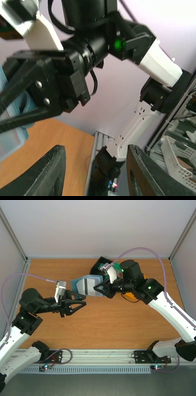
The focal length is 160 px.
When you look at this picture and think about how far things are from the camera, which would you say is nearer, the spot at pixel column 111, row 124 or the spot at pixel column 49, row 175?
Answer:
The closer one is the spot at pixel column 49, row 175.
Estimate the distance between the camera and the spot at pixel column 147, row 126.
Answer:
It's 18.3 inches away.
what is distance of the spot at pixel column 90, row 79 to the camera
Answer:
Somewhere near 29.4 inches.
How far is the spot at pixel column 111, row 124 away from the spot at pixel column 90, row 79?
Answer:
Approximately 10.3 inches.
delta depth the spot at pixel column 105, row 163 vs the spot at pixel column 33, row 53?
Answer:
The spot at pixel column 105, row 163 is farther by 12.5 inches.
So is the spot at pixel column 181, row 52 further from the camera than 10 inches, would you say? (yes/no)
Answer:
yes
